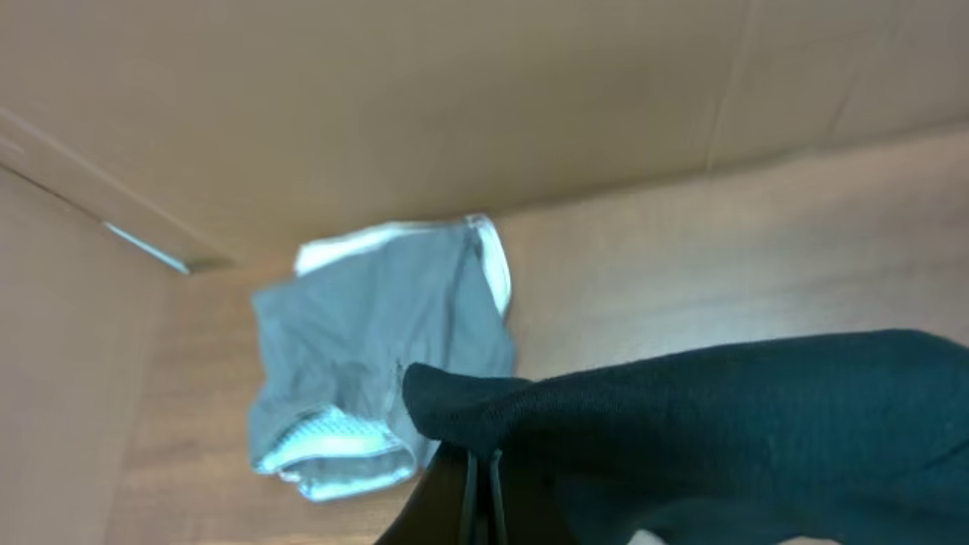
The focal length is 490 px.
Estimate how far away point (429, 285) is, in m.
0.50
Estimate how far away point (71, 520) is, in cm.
56.3
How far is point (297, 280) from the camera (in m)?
0.55
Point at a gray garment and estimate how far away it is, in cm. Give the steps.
Pixel: (391, 309)
Edge pixels: (254, 405), (501, 323)
Size in pixels = √((501 − 254)² + (405 − 323)²) = 260 px
True size ≈ 27.5 cm
Distance from the camera = focal length × true size ÷ size in pixels = 490 × 27.5 ÷ 260 = 51.8 cm
